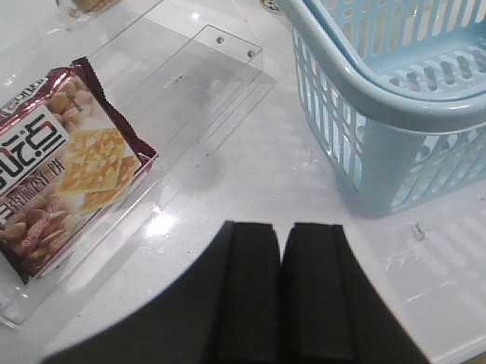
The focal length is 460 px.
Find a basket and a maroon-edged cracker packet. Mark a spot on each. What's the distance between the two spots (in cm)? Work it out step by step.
Basket: pixel (438, 56), depth ≈ 52.5 cm
Maroon-edged cracker packet: pixel (64, 156), depth ≈ 35.6 cm
Gap in the image plane ≈ 36.5 cm
Depth gap = 52.5 − 35.6 = 16.9 cm
Straight-line distance = √(gap in the image plane² + depth gap²) = √(36.5² + 16.9²) = 40.2 cm
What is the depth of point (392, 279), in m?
0.381
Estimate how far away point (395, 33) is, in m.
0.486
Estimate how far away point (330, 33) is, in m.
0.285
